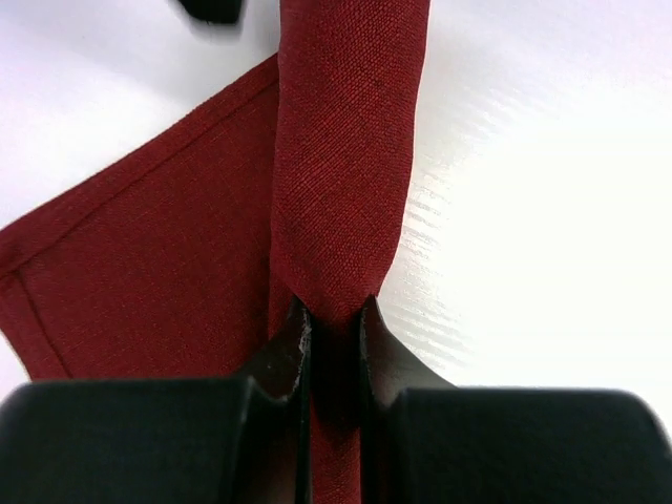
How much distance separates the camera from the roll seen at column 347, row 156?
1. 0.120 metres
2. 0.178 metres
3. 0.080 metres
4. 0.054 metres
1. 0.120 metres
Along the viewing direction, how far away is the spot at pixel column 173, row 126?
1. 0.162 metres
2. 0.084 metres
1. 0.162 metres
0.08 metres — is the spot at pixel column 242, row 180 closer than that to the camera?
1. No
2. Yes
1. No
